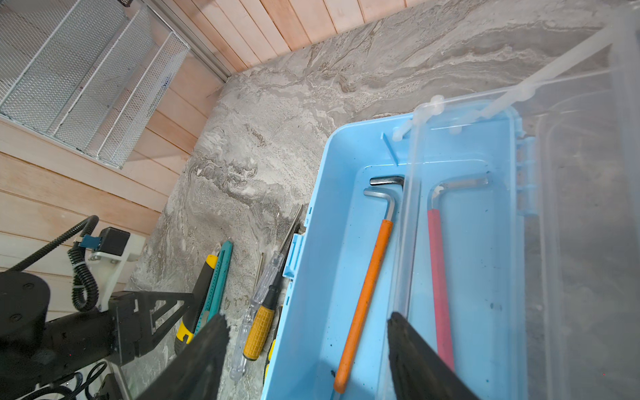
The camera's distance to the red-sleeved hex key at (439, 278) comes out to 20.7 centimeters.
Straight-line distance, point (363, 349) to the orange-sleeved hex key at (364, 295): 4.5 centimeters.
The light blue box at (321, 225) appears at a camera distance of 23.7 centimeters.
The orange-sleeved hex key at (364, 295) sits 23.0 centimeters from the camera.
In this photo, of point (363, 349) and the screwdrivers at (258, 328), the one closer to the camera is point (363, 349).
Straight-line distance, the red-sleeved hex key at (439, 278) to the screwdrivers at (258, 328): 20.5 centimeters.
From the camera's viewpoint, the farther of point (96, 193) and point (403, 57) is point (96, 193).
